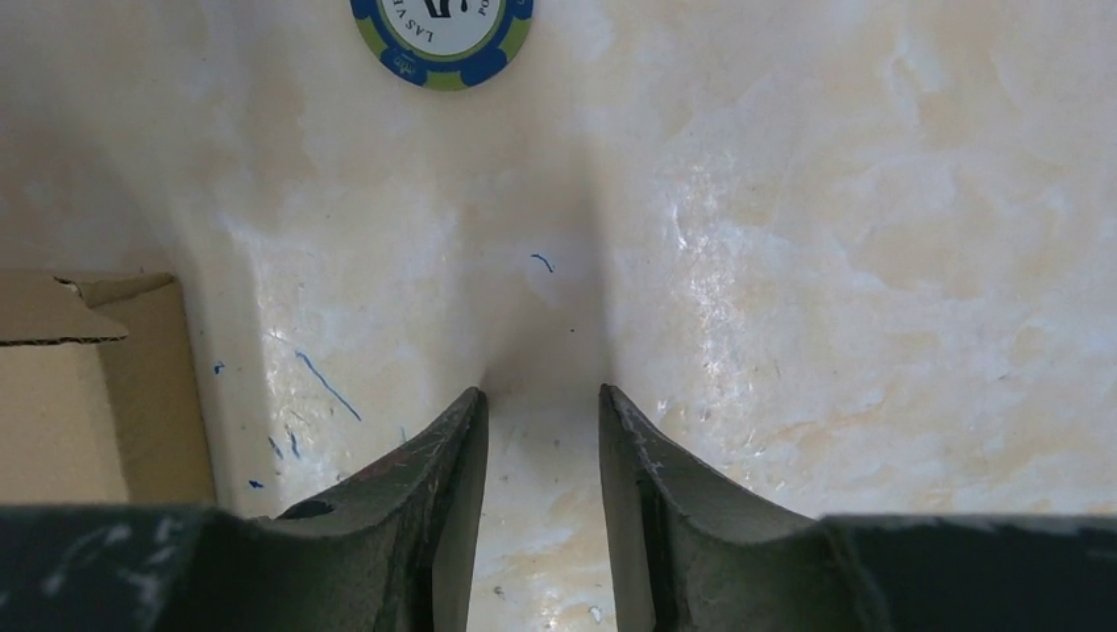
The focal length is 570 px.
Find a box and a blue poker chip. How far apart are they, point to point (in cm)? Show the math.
Box: pixel (103, 440), depth ≈ 12.1 cm
Blue poker chip: pixel (444, 42), depth ≈ 12.6 cm
Offset across the image ≈ 11.4 cm
Depth offset = 12.6 − 12.1 = 0.5 cm
Distance = √(offset across the image² + depth offset²) = √(11.4² + 0.5²) = 11.4 cm
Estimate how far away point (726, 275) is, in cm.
14.1
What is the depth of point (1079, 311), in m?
0.14
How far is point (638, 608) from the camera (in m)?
0.09
